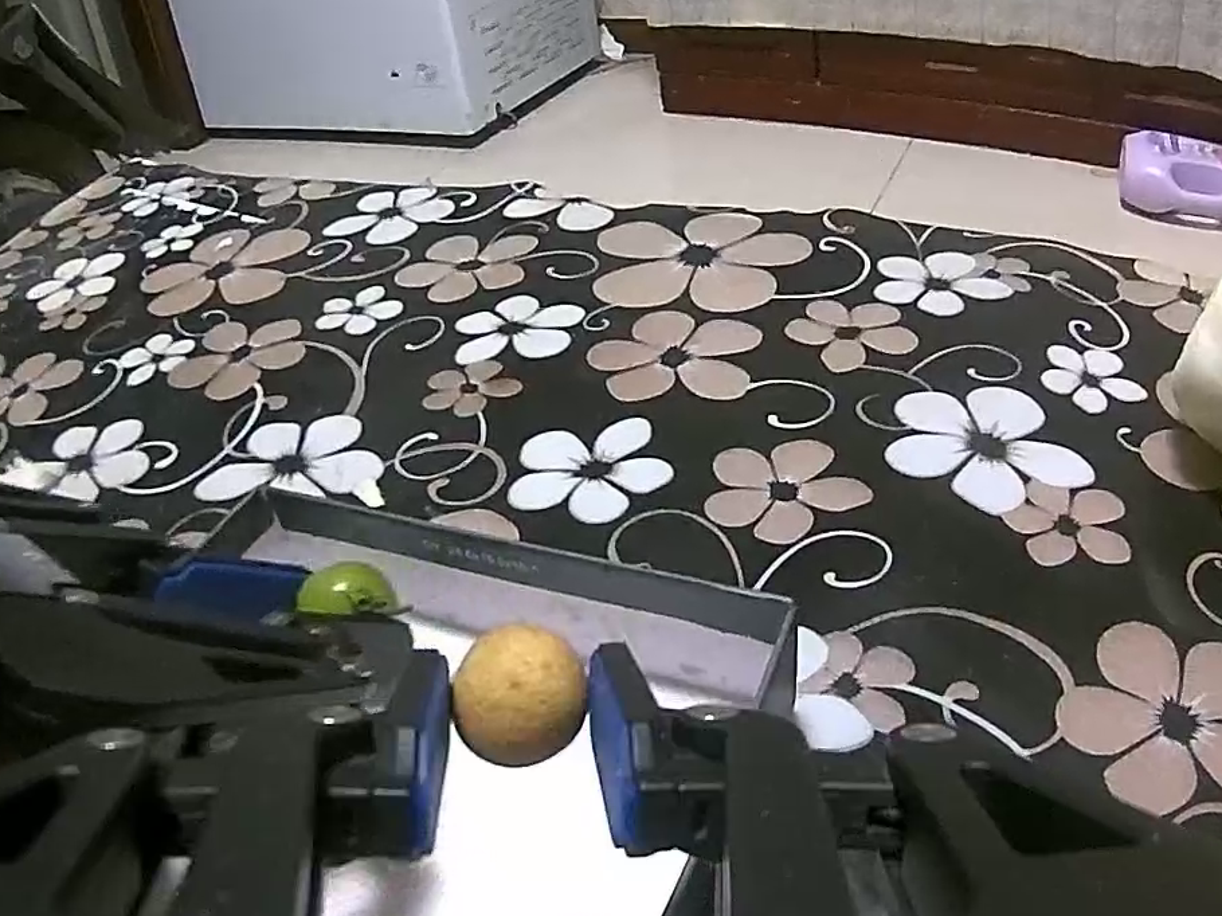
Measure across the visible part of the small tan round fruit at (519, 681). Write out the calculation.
Real span ≈ 2.0 cm
Opposite edges: (519, 625), (519, 766)
Span in the image = 766 - 625 = 141 px
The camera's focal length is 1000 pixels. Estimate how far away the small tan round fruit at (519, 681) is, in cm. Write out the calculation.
Depth = focal length * real span / span in the image = 1000 * 2.0 / 141 = 14.2 cm
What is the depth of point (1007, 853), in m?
0.063
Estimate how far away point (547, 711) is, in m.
0.130
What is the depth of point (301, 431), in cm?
40.7
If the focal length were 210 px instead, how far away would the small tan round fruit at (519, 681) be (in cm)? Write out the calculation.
Depth = focal length * real span / span in the image = 210 * 2.0 / 141 = 3.0 cm
